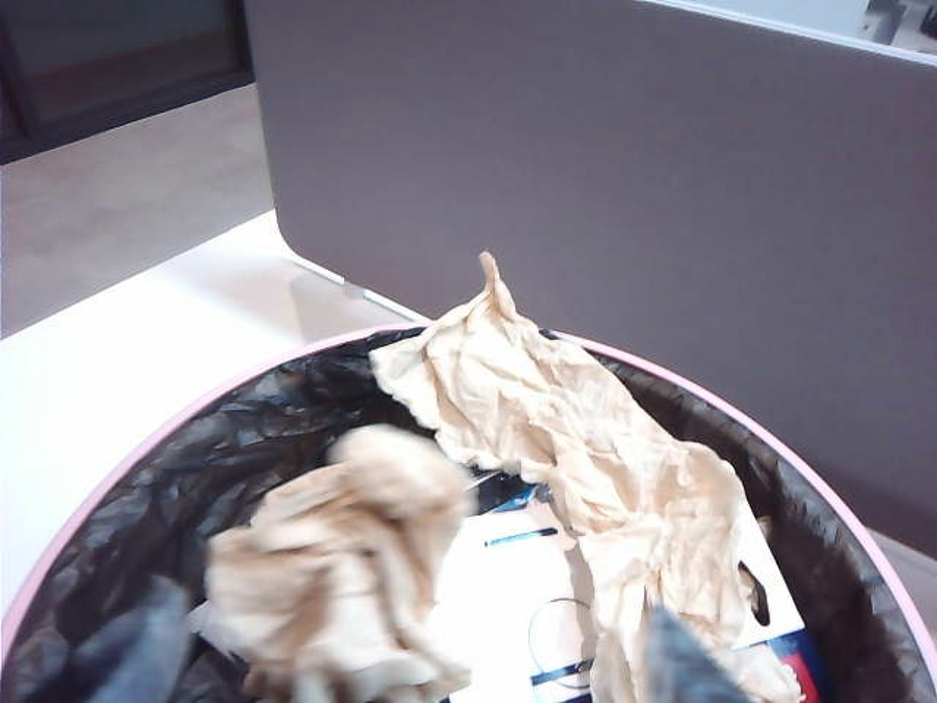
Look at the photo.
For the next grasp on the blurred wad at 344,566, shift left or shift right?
Left.
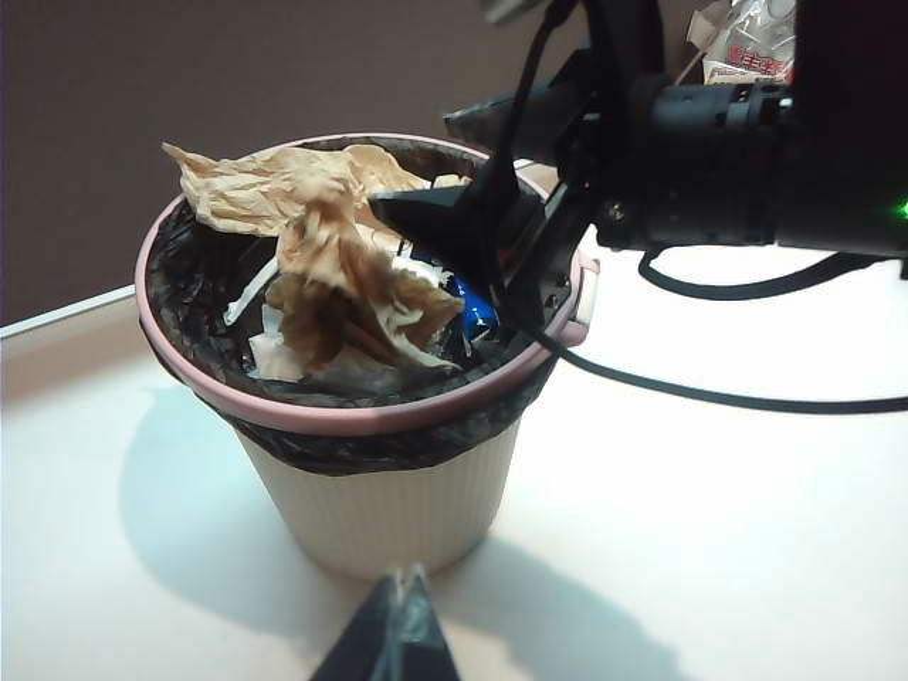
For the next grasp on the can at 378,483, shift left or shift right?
Left.
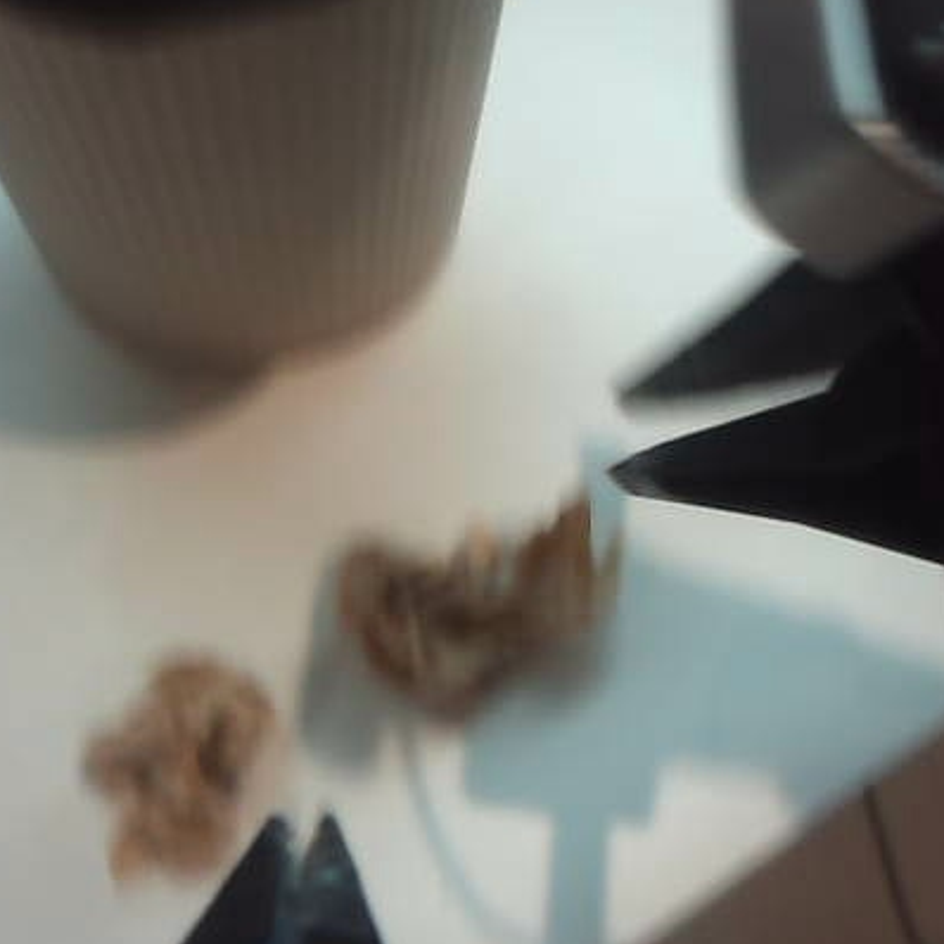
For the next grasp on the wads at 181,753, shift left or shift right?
Left.
